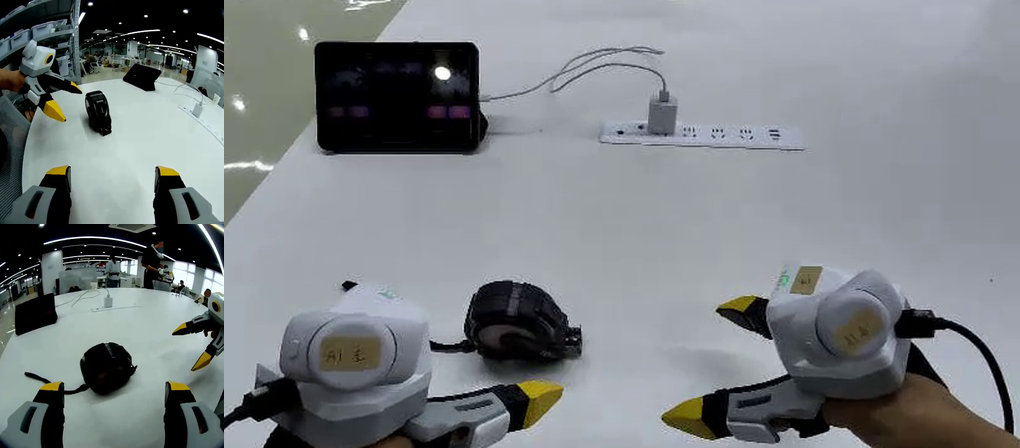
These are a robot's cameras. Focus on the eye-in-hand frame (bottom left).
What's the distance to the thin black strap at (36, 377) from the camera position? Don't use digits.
Seventeen centimetres
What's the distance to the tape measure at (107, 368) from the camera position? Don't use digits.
Thirteen centimetres
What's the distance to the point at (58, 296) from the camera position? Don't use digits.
Eighty centimetres
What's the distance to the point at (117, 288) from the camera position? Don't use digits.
One hundred four centimetres
